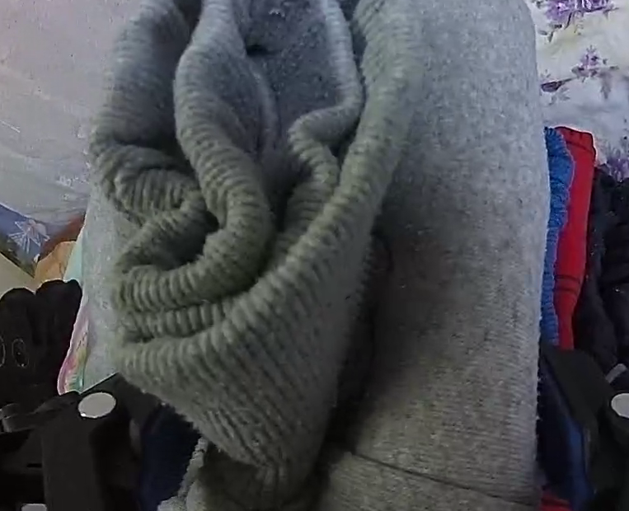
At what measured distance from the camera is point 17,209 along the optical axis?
1.13m

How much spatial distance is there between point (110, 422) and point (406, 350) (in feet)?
0.18

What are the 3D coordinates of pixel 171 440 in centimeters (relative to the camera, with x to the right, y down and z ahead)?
(-2.7, 3.6, 9.0)

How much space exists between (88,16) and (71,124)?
0.27 meters

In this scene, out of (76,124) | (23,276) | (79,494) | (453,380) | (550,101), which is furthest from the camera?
(23,276)

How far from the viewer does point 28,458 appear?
76 millimetres

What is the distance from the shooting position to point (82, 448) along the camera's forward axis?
0.07 m

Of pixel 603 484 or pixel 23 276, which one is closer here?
pixel 603 484

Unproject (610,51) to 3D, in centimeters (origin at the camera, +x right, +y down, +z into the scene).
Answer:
(16.7, -11.2, 23.5)

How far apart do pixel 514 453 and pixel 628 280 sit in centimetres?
7.9

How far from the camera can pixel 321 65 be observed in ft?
0.26

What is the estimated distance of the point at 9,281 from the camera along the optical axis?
1.70 meters

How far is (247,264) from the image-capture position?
2.80 inches

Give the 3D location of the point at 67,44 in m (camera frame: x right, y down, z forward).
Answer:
(-0.361, -0.281, 0.617)

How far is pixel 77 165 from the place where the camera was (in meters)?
0.89

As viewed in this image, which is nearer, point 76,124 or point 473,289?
point 473,289

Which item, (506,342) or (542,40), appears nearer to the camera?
(506,342)

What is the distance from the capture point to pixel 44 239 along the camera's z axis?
4.171 ft

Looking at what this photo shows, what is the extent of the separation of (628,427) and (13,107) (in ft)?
3.15

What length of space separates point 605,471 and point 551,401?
2.0 cm

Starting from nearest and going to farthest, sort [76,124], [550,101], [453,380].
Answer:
[453,380]
[550,101]
[76,124]

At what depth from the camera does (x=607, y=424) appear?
71 millimetres

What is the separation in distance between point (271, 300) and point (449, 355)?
1.36 inches
